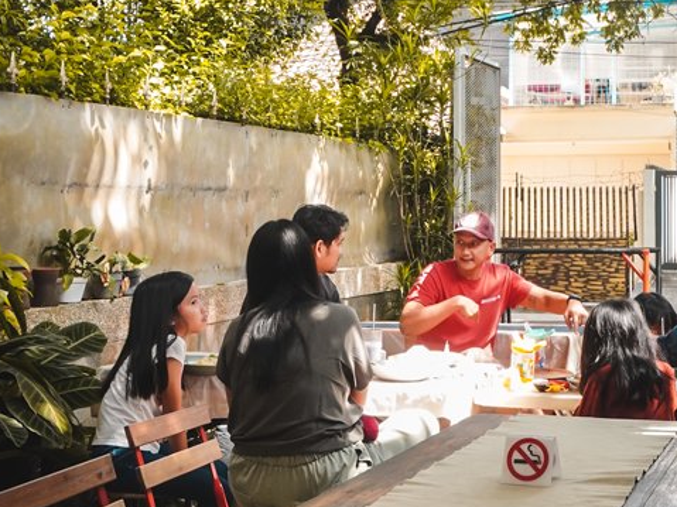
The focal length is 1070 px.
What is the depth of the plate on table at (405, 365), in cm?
464.5
